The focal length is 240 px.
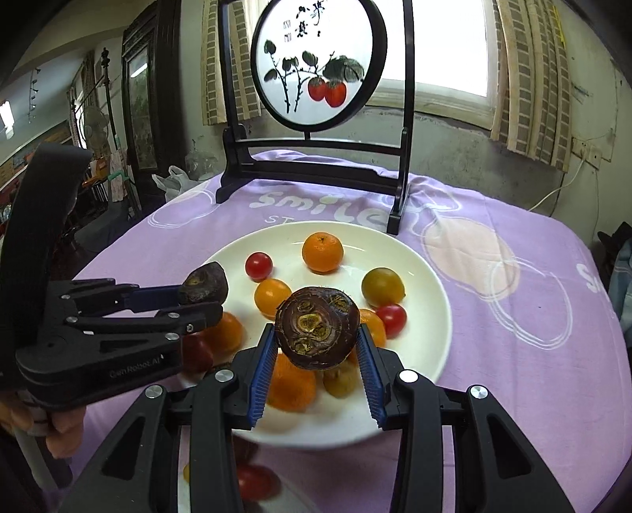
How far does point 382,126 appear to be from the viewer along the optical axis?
0.841 metres

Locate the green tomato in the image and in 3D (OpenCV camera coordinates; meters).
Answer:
(382, 287), at (0.059, 0.017, 0.213)

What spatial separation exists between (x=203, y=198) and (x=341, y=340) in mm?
472

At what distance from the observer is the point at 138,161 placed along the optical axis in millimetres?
1289

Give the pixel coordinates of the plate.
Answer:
(426, 291)

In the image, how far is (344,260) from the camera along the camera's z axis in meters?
0.281

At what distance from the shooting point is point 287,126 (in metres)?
0.392

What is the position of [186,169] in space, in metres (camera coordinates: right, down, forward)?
(-0.851, -0.649, 1.323)

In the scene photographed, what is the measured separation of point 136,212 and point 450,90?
6.926 feet

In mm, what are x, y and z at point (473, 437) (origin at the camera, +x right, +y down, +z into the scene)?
(46, 49, 47)

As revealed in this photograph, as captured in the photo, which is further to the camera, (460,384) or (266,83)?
(266,83)

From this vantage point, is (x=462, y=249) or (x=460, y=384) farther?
(x=462, y=249)

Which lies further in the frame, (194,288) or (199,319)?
(194,288)

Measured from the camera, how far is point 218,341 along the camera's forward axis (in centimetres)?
18.1

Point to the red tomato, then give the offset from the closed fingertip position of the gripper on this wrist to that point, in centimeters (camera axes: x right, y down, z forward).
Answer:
(259, 266), offset (-6.3, -3.9, 12.7)

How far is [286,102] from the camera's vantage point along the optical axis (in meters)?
0.365

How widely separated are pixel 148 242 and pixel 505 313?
526 millimetres

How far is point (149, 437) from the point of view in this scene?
0.143 ft

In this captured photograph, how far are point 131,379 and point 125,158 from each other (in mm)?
1933

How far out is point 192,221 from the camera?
0.388m
